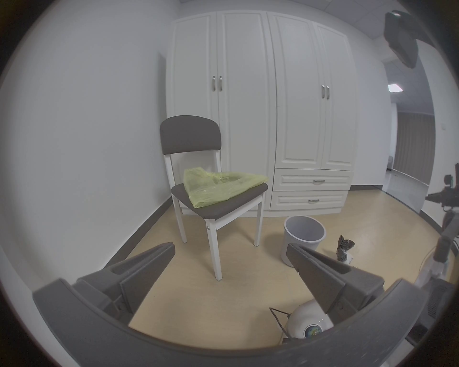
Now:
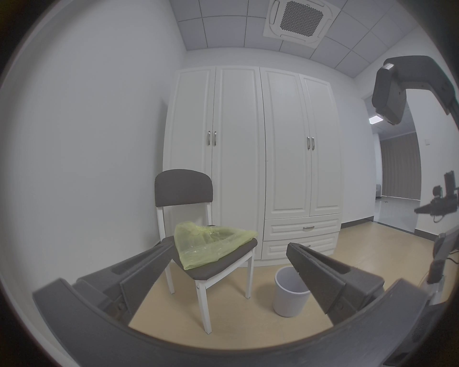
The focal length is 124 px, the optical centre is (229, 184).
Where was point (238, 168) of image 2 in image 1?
[247, 113]
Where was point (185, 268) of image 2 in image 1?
[195, 206]
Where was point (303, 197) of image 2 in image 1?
[314, 148]
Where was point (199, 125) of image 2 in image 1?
[203, 71]
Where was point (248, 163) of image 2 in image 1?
[258, 108]
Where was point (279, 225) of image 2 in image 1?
[289, 175]
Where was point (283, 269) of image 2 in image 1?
[292, 217]
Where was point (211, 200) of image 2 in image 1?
[219, 147]
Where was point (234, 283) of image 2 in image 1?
[244, 231]
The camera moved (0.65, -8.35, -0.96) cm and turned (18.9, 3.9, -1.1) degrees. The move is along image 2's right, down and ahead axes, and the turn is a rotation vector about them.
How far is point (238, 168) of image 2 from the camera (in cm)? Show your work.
Same point in image 1: (247, 113)
Lens distortion: too large to triangulate
Depth by eye ~ 89.6 cm
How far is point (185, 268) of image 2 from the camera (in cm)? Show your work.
Same point in image 1: (195, 206)
Lens distortion: too large to triangulate
Depth by eye ~ 32.9 cm
